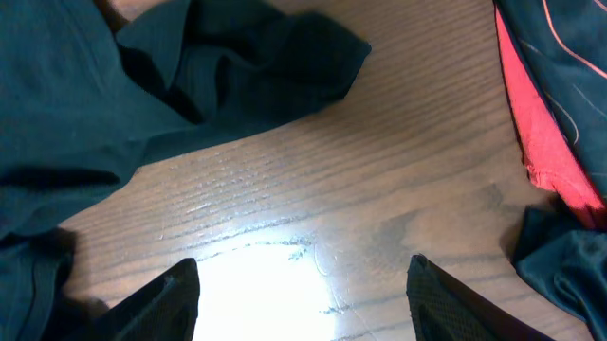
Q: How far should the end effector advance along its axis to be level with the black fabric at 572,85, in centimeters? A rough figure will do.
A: 11 cm
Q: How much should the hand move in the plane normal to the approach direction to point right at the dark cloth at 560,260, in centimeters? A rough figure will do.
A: right 16 cm, down 6 cm
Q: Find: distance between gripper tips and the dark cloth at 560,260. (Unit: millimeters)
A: 194 mm
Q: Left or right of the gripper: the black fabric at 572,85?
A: right
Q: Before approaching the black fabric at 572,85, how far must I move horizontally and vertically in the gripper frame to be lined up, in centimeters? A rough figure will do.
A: right 16 cm, up 4 cm
